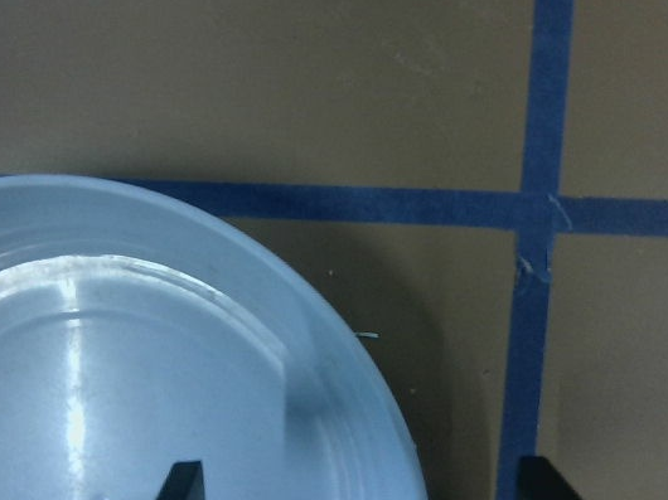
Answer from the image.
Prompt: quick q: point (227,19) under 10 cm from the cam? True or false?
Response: False

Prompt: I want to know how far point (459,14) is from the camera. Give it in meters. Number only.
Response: 0.156

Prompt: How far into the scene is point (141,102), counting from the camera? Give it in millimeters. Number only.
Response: 167

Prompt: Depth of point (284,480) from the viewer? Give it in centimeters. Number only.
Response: 16.7

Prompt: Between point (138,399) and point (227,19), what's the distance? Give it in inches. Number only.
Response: 4.4

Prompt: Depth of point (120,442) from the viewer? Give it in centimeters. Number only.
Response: 17.2

